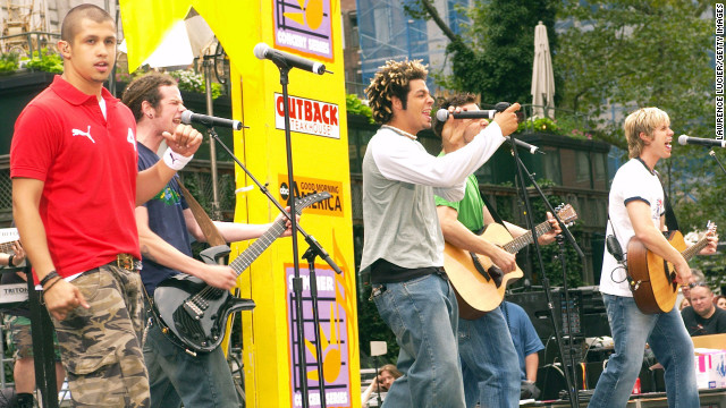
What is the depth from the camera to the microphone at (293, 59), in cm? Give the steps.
Edge pixels: (255, 46), (333, 73)
Physical span across the line of sight: about 39.7 cm
Span in pixels = sqrt((333 - 255)^2 + (73 - 46)^2) = 83 px
Focal length: about 1890 px
Distance from the camera = focal length * physical span / span in pixels = 1890 * 39.7 / 83 = 904.0 cm
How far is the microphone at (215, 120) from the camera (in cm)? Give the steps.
Edge pixels: (181, 116), (242, 124)
Physical span across the line of sight: about 30.1 cm
Span in pixels = sqrt((242 - 181)^2 + (124 - 116)^2) = 62 px
Distance from the camera = focal length * physical span / span in pixels = 1890 * 30.1 / 62 = 917.6 cm
